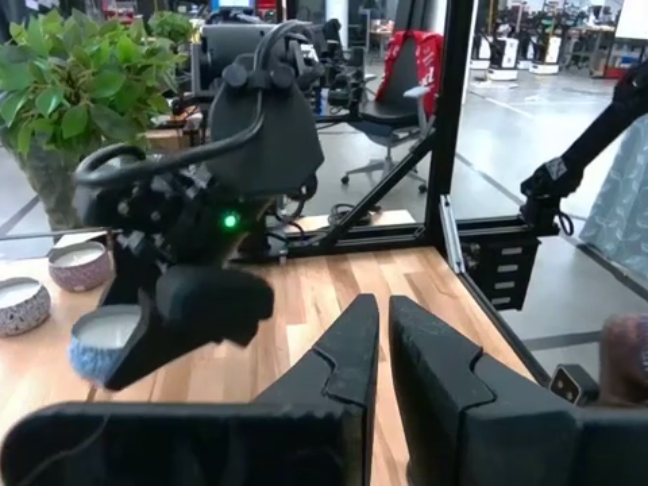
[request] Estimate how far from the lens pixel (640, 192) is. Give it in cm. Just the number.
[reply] 206.4
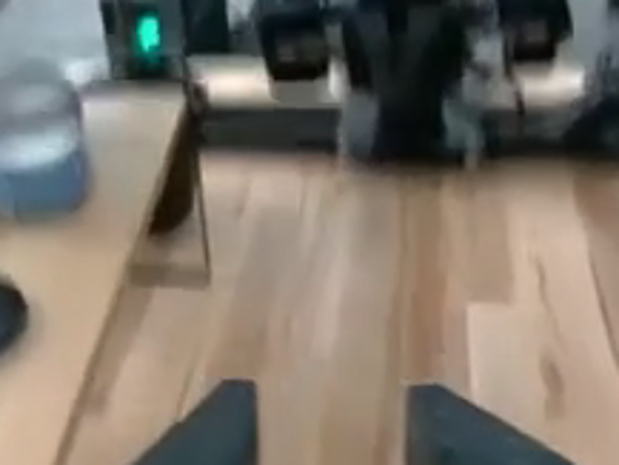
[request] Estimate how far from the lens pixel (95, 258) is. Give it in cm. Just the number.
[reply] 45.2
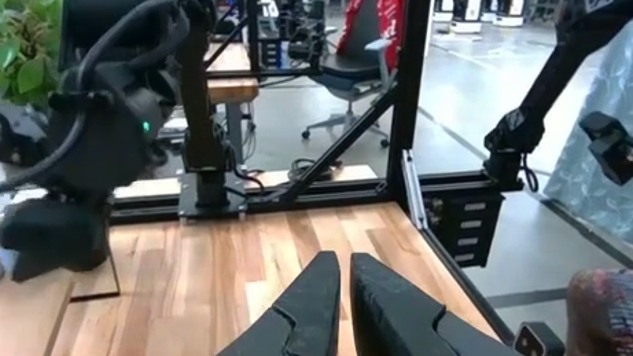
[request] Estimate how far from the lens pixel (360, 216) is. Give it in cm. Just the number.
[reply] 86.7
